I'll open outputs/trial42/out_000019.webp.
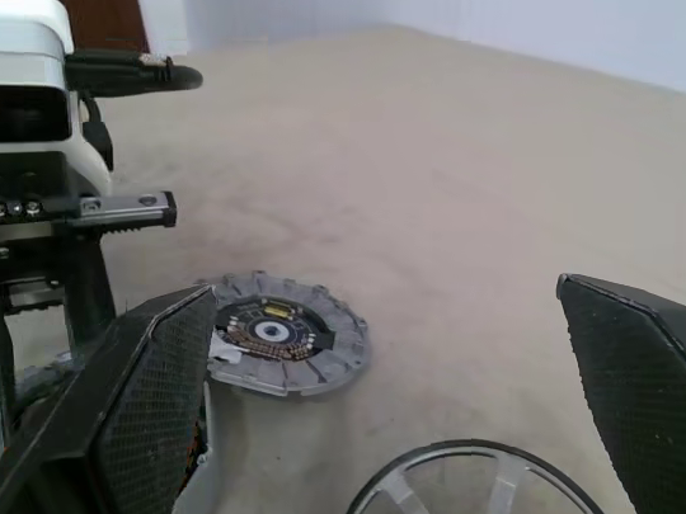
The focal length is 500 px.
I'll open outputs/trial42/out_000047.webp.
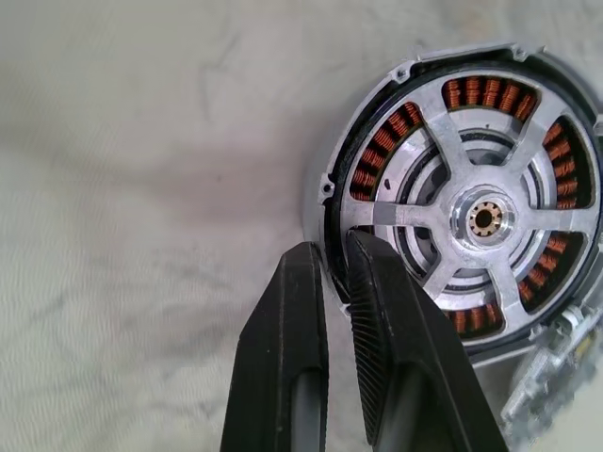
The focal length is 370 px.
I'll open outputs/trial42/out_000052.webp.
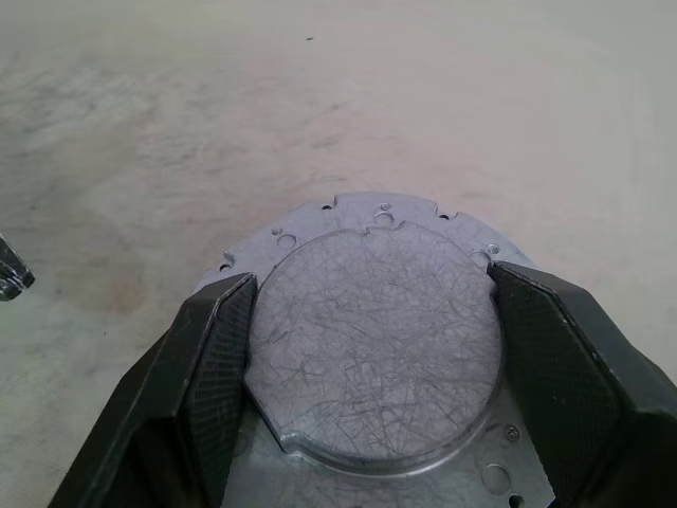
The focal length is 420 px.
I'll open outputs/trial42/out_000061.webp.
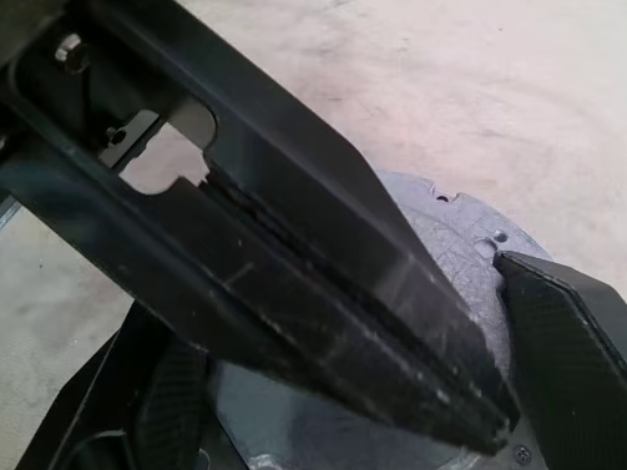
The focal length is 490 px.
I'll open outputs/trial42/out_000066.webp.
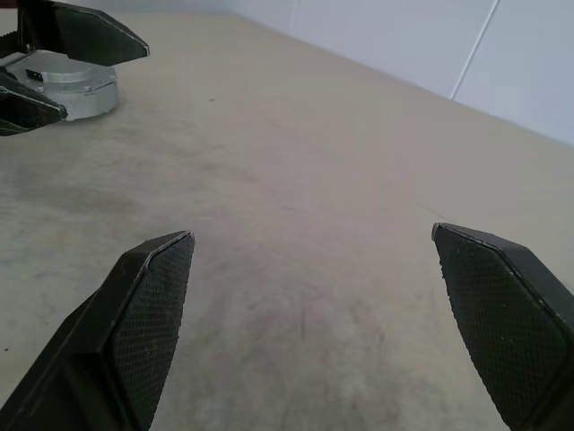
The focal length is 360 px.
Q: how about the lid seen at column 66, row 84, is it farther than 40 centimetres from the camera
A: no
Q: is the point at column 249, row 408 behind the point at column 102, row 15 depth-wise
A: no
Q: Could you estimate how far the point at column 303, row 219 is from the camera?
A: 25.7 centimetres
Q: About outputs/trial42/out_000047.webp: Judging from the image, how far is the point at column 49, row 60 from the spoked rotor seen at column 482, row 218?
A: 14.1 centimetres
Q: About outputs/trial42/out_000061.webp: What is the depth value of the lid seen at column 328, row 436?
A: 8.1 centimetres
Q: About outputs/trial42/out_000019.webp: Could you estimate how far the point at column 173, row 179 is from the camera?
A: 38.1 centimetres
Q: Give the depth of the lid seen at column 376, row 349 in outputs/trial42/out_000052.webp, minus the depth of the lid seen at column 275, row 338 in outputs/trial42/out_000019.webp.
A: -12.3 centimetres
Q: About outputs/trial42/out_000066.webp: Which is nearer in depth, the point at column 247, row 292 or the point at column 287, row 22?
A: the point at column 247, row 292
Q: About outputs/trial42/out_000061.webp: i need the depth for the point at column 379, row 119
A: 15.6 centimetres
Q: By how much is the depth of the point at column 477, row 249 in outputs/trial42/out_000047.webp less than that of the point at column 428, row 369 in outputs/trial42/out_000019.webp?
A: 12.0 centimetres
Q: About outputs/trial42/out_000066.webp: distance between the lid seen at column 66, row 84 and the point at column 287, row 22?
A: 66.3 centimetres
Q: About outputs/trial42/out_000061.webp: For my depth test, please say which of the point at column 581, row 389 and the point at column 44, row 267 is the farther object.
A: the point at column 44, row 267
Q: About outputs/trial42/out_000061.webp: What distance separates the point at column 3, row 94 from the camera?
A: 6.2 centimetres
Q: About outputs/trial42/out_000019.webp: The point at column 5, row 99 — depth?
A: 13.0 centimetres
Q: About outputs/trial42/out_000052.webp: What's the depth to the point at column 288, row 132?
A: 18.6 centimetres
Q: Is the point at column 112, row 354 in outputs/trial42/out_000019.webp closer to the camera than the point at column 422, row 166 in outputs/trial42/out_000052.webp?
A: yes
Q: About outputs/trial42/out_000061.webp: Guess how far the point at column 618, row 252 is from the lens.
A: 13.3 centimetres
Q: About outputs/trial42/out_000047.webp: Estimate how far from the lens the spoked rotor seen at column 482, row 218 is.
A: 10.6 centimetres
